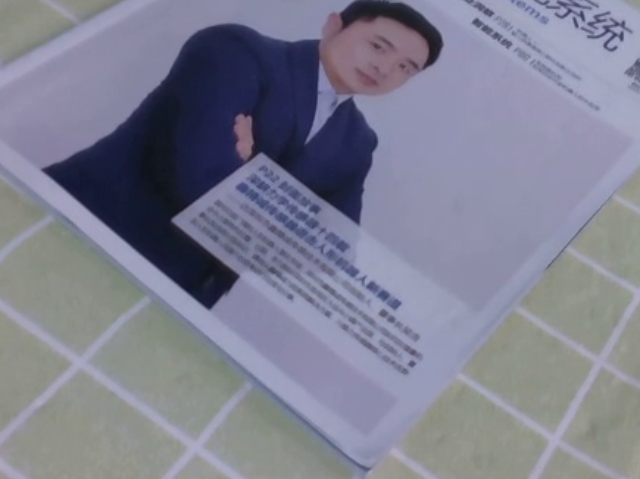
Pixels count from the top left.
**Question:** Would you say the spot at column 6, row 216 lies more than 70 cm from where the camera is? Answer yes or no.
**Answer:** no

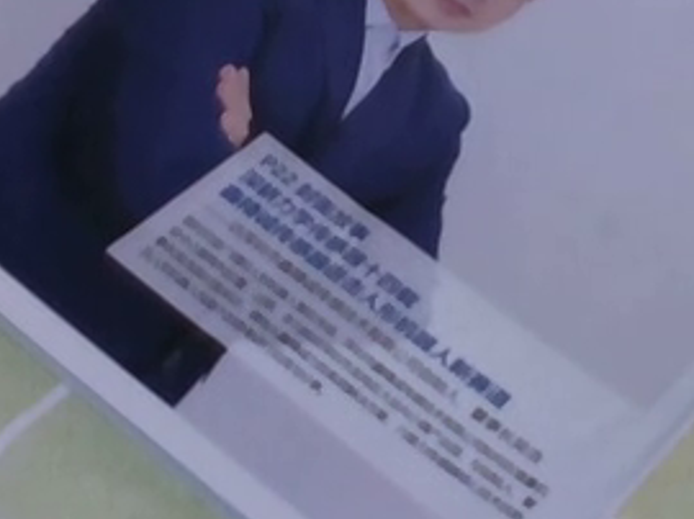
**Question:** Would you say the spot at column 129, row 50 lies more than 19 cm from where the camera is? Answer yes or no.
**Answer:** yes

